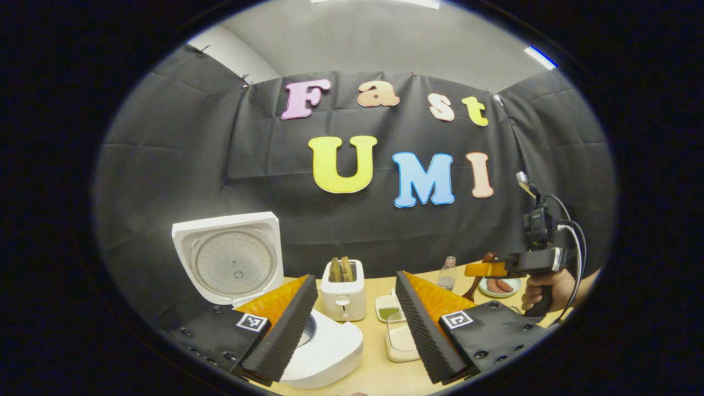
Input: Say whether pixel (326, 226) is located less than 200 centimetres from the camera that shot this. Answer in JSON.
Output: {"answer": true}
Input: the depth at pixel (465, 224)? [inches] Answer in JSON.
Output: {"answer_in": 35.7}
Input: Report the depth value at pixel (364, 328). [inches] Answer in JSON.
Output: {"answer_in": 17.5}
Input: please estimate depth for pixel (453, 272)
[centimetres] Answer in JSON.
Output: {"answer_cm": 46.2}
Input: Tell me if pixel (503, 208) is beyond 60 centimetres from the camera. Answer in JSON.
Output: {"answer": true}
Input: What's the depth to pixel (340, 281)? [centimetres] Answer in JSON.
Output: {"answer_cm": 53.8}
